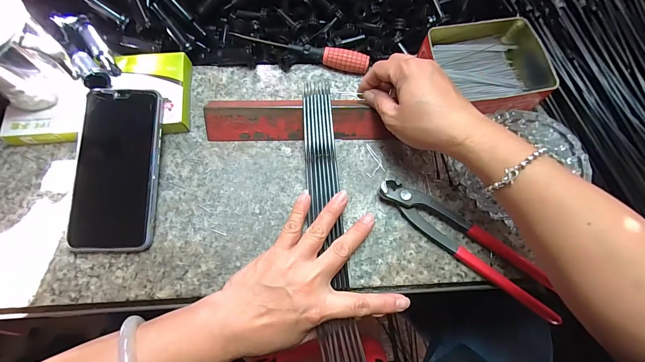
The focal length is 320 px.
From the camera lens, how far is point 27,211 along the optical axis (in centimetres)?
31.0

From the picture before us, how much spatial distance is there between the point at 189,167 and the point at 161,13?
18.6cm

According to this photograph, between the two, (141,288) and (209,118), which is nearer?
(141,288)

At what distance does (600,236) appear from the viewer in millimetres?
201

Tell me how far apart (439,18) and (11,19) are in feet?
1.410

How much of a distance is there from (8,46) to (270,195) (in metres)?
0.255

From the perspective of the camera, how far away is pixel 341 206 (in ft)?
0.978

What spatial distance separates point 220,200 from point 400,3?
0.326m

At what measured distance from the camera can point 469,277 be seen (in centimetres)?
30.4

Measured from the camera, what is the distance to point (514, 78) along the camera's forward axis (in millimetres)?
359

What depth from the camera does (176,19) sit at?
0.366m

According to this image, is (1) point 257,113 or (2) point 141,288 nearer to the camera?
(2) point 141,288

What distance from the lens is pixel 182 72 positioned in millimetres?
349

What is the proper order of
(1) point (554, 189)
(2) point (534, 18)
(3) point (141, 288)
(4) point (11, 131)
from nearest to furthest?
1. (1) point (554, 189)
2. (3) point (141, 288)
3. (4) point (11, 131)
4. (2) point (534, 18)

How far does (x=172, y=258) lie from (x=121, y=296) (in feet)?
0.170

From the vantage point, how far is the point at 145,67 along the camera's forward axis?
1.134ft

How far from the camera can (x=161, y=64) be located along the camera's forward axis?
1.140ft

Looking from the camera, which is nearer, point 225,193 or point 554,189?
point 554,189

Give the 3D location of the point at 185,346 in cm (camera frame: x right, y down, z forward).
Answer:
(-10.0, 12.1, 23.2)

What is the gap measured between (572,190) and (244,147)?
285 mm

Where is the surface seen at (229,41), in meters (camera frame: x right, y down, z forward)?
(-0.112, -0.168, 0.381)

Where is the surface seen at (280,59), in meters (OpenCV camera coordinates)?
(-0.049, -0.142, 0.369)

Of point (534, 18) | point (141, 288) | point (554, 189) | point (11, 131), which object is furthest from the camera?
point (534, 18)
